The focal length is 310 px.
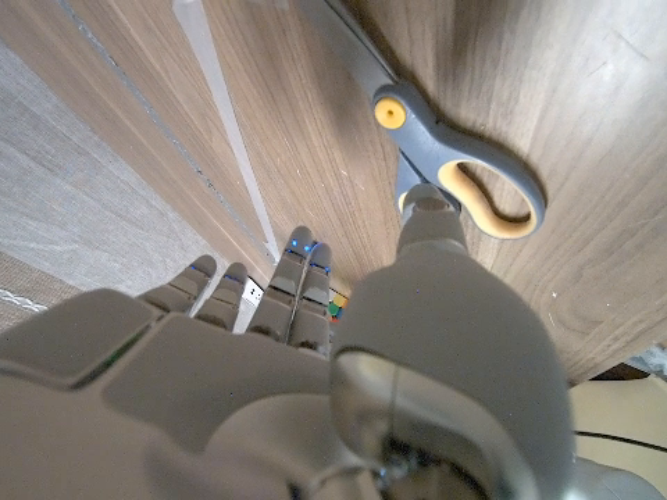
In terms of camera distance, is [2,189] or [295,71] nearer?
[295,71]

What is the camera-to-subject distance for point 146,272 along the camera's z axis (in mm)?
642

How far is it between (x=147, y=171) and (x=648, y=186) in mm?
612

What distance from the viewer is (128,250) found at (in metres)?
0.597

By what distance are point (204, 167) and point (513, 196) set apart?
1.105 feet

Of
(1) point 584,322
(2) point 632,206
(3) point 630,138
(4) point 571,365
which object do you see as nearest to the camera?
(3) point 630,138

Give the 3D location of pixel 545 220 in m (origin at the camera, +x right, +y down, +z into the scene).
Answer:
(0.121, -0.016, 0.192)

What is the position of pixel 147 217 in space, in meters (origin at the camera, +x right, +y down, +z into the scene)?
(-0.392, -0.064, 0.618)

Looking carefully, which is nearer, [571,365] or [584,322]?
[584,322]

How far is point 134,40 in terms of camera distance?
0.245 m

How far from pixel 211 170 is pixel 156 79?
11.7 cm

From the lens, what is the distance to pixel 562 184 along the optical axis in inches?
6.63

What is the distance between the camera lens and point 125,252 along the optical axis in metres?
0.593

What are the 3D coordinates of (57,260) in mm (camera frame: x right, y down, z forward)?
(-479, 16, 493)

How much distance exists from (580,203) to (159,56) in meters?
0.306

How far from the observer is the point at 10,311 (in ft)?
1.480

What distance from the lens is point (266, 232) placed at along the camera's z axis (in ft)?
1.521

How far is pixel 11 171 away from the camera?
1.377ft

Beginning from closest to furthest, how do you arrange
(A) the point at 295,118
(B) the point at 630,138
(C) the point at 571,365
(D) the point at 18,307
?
(B) the point at 630,138
(A) the point at 295,118
(C) the point at 571,365
(D) the point at 18,307

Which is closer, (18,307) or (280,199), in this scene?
(280,199)

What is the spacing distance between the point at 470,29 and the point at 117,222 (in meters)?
0.644

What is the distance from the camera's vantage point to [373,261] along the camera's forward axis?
35.6 centimetres

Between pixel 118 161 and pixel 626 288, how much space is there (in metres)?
0.694
